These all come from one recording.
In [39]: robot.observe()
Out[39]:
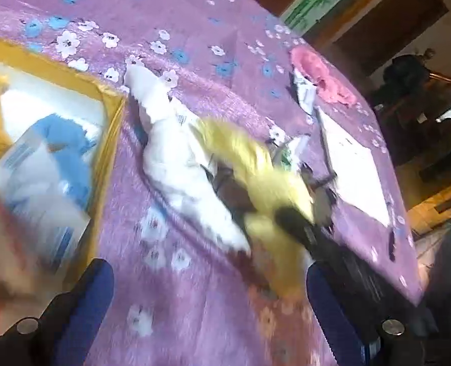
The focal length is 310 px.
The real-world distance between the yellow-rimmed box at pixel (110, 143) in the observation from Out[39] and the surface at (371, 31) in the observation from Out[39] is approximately 16 ft.
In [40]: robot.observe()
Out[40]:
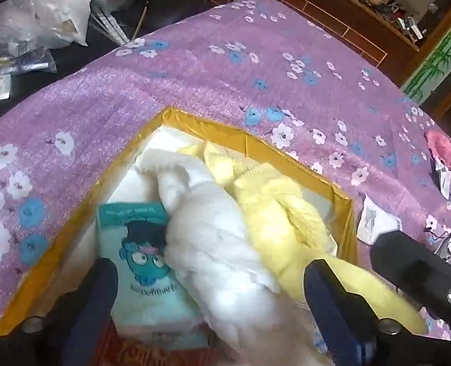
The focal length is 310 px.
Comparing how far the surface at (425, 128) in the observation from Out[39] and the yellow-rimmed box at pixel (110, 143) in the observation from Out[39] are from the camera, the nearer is the yellow-rimmed box at pixel (110, 143) in the observation from Out[39].
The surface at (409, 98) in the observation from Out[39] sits 10 ft from the camera.
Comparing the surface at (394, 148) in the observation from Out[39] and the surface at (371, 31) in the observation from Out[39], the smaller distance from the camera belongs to the surface at (394, 148) in the observation from Out[39].
